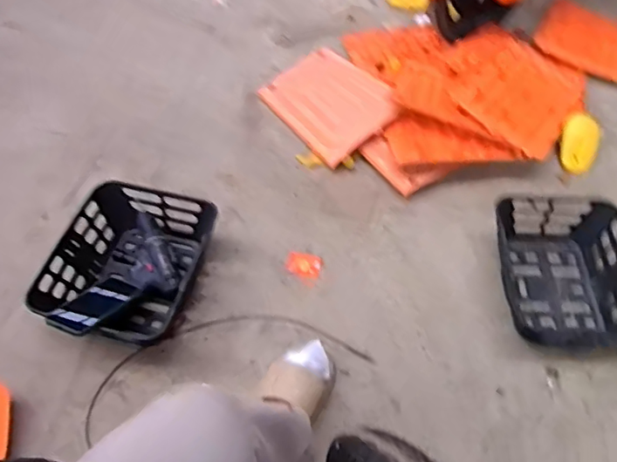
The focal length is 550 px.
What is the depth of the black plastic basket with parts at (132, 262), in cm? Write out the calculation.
Opposite edges: (142, 186), (81, 336)
Real size ≈ 31.1 cm
Size in the image = sqrt((142 - 81)^2 + (336 - 186)^2) = 162 px
Distance = focal length * real size / size in the image = 550 * 31.1 / 162 = 105.6 cm
